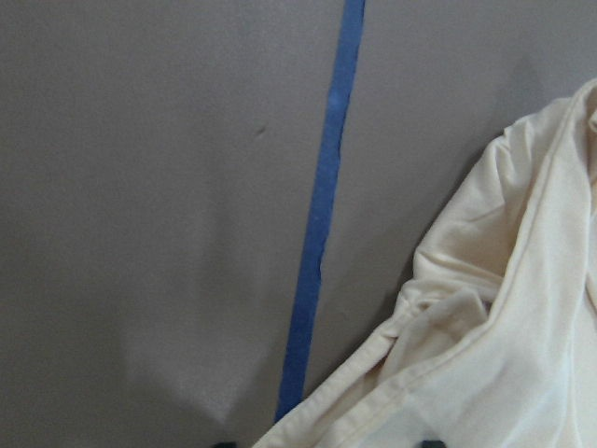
* **depth to the surface at (535, 60):** 0.21 m.
* **line length the surface at (533, 398) to the surface at (144, 269):** 0.13 m.
* **the surface at (423, 370) depth estimate:** 0.14 m.
* **camera range to the surface at (226, 17):** 0.14 m.
* **viewer distance to the surface at (519, 319):** 0.15 m.
